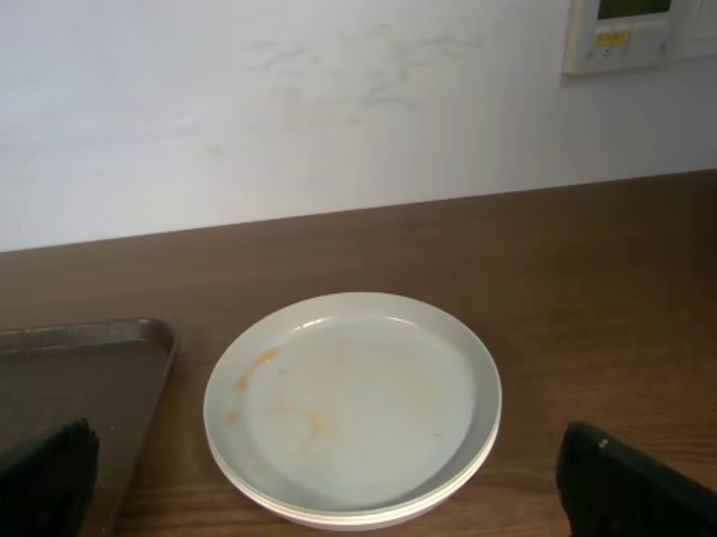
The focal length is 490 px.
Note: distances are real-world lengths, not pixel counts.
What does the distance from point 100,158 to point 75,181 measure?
4.6 centimetres

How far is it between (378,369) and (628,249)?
0.302 meters

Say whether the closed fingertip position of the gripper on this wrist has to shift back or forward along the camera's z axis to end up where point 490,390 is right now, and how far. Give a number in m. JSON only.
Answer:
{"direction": "forward", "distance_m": 0.211}

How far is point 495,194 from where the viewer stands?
25.05 inches

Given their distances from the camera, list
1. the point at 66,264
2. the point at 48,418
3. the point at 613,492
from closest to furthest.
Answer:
the point at 613,492 → the point at 48,418 → the point at 66,264

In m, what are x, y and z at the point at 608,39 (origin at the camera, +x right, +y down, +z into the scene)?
(0.278, -0.256, 0.556)

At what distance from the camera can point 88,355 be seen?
391mm

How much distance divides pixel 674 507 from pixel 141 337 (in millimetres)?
410

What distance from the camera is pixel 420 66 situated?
0.553 meters

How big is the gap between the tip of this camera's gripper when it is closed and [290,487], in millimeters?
200

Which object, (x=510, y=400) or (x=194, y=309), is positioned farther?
(x=194, y=309)

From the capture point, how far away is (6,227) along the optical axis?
588 millimetres

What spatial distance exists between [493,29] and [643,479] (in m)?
0.565

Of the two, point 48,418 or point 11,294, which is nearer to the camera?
point 48,418

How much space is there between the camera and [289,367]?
0.353m

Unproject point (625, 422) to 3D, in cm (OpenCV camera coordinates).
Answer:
(16.3, 9.5, 30.8)

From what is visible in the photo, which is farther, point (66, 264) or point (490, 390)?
point (66, 264)

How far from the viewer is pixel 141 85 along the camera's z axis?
0.527 meters

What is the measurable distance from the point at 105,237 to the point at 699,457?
2.078 feet

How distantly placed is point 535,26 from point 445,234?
0.252 m

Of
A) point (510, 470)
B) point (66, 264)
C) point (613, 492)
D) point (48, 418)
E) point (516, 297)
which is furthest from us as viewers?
point (66, 264)

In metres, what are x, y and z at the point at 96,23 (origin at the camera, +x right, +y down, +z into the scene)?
(-0.279, -0.262, 0.492)

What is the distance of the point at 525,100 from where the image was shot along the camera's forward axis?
1.925 feet

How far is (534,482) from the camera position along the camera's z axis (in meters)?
0.276

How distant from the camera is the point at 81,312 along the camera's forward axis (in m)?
0.455

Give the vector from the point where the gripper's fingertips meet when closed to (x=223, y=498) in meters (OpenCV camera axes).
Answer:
(-0.071, 0.099, 0.179)

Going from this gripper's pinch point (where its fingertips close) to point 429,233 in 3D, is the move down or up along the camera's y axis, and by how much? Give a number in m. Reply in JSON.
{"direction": "up", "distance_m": 0.074}
